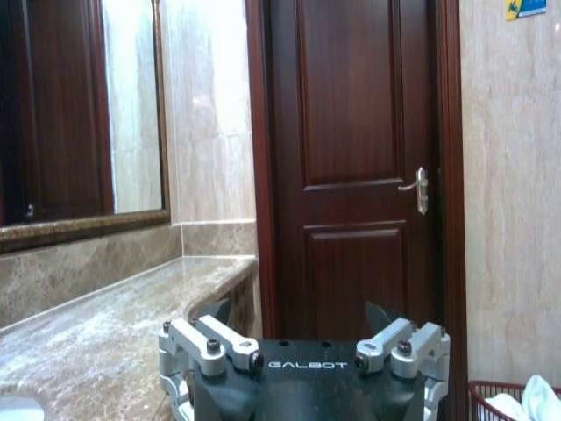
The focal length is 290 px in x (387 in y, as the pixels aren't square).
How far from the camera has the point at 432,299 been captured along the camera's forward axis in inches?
46.61

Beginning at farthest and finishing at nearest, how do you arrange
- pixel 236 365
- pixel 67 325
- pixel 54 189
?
1. pixel 54 189
2. pixel 67 325
3. pixel 236 365

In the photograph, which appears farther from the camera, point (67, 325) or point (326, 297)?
point (326, 297)

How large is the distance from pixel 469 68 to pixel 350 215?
23.85 inches

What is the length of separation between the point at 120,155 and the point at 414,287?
142.0cm

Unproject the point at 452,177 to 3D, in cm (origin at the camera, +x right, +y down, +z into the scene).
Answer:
(62.6, -10.2, 105.4)

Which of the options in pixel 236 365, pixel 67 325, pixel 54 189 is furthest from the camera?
pixel 54 189

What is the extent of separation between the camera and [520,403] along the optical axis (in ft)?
3.241

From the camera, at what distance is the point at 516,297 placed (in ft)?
3.385

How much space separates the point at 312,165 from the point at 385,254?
0.430m

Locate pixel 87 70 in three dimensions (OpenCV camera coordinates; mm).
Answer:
(-999, -543, 1427)

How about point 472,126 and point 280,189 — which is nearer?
point 472,126

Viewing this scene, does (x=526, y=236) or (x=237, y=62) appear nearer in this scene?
(x=526, y=236)

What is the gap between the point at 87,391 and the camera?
0.399 metres

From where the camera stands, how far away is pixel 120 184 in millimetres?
1367

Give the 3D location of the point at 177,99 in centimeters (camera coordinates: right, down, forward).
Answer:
(-49.9, -39.9, 132.0)

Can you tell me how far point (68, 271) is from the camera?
0.776 metres

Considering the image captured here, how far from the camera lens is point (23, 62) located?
61.20 inches

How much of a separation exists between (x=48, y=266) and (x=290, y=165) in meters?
0.897

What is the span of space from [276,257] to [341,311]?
1.127 feet

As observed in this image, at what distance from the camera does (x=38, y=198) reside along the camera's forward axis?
5.084ft

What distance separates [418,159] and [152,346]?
1.097m

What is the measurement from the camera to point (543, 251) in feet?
3.319
